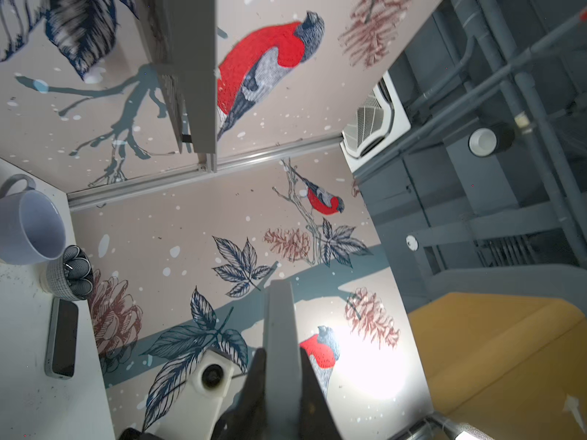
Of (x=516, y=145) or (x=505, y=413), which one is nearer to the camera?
(x=505, y=413)

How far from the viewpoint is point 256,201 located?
868 millimetres

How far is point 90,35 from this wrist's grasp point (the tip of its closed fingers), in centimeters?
48.4

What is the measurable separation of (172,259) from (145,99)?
0.446m

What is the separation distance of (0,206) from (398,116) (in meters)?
2.407

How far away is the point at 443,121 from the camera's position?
195.4 centimetres

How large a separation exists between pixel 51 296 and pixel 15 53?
42.5cm

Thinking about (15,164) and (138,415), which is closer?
(15,164)

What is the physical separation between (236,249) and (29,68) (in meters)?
0.596

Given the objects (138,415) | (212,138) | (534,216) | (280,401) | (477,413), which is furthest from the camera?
(534,216)

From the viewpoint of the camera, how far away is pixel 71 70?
0.373 metres

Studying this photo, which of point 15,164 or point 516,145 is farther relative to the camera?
point 516,145

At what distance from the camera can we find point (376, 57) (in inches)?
25.93

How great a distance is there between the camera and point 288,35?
0.480 m

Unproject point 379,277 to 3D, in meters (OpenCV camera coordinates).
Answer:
(0.309, 0.194, 0.924)

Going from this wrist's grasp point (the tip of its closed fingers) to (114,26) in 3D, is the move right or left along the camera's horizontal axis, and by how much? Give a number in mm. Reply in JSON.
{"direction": "left", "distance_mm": 255}

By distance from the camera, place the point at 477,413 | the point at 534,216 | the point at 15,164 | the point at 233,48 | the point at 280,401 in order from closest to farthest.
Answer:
the point at 280,401
the point at 233,48
the point at 15,164
the point at 477,413
the point at 534,216

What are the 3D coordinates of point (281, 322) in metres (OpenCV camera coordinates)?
(-0.005, 0.036, 0.093)

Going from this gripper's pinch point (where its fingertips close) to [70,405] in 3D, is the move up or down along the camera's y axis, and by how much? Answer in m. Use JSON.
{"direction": "down", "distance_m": 0.295}

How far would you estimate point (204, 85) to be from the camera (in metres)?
0.265

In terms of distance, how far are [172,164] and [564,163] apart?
1.941 m

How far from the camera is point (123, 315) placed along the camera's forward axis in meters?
0.697

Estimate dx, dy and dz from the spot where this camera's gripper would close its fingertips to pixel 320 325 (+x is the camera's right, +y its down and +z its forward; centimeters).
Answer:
(9.4, 27.7, 74.5)

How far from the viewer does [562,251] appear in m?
1.734

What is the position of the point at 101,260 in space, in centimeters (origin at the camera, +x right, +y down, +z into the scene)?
(-57.3, 11.3, 70.5)

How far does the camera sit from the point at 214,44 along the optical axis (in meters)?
0.221

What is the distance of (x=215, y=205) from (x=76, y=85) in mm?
473
